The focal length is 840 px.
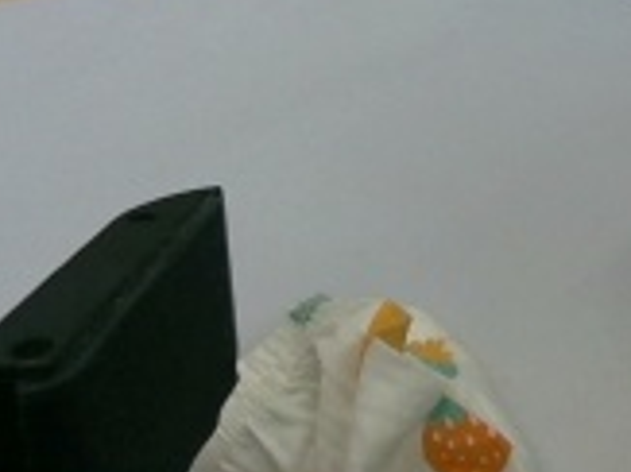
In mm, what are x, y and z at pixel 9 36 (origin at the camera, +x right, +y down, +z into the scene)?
(-144, -97, 430)

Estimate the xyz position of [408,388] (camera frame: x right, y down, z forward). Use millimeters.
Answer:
(21, 34, 192)

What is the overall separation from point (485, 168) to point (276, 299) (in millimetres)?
130

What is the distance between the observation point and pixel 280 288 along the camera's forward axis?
318 millimetres

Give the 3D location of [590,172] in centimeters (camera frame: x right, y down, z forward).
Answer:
(13.4, -3.1, 39.4)

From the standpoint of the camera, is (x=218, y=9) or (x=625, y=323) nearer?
(x=625, y=323)

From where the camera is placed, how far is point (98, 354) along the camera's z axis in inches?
2.79

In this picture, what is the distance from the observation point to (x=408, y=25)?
487 millimetres

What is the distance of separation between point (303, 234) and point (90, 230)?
3.08 inches

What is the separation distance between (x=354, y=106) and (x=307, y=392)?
0.222 m

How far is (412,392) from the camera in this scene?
0.192 m

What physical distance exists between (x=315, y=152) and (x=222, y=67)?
0.080 m

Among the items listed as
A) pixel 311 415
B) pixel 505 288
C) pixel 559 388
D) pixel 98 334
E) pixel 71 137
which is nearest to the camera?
pixel 98 334

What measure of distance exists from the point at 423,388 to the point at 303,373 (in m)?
0.041

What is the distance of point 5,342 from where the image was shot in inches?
2.85

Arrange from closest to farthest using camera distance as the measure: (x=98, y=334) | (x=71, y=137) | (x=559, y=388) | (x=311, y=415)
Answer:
(x=98, y=334) < (x=311, y=415) < (x=559, y=388) < (x=71, y=137)

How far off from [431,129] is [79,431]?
0.353m

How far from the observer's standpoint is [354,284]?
12.74 inches

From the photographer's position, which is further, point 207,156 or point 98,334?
point 207,156

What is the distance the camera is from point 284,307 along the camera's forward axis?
0.312 m

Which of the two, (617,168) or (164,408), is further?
(617,168)

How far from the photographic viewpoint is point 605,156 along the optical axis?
0.405 m

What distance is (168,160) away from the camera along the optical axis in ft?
1.211
